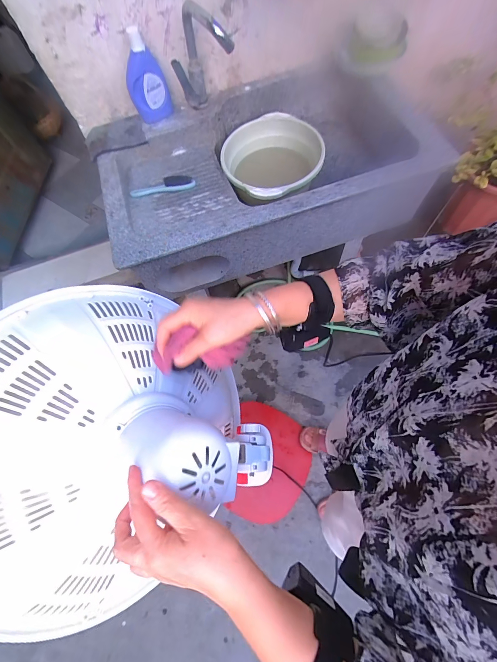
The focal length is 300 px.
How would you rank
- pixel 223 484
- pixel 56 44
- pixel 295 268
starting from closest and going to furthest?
pixel 223 484, pixel 56 44, pixel 295 268

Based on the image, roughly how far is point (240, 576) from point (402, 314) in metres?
0.326

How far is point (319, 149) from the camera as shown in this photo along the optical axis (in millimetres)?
885

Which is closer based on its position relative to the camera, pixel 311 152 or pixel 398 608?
pixel 398 608

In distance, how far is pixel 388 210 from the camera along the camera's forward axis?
2.766 feet

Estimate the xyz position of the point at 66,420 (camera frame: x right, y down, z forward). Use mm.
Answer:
(-215, 105, 351)

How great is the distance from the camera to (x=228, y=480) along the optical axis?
0.335m

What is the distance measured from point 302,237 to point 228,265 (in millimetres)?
222

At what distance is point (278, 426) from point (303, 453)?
0.462 ft

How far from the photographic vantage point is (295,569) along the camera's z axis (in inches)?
12.34

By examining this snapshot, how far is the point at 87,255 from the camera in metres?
1.422

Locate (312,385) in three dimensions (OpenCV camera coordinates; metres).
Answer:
(0.283, 0.240, 1.302)

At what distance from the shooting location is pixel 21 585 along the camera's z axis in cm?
34.2

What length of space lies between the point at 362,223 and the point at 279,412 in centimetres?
81.0

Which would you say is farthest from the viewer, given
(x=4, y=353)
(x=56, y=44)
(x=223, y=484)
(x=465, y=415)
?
(x=56, y=44)

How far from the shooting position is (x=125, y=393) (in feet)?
1.287

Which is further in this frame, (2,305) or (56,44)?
(2,305)

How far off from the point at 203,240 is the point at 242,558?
61.7 centimetres

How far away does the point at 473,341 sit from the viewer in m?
0.252

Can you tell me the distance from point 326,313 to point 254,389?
100.8cm

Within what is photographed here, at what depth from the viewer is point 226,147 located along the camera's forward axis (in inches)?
36.04

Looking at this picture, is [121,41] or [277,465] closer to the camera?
[121,41]

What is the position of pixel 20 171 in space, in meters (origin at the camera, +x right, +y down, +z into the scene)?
(-1.198, -0.841, 1.536)
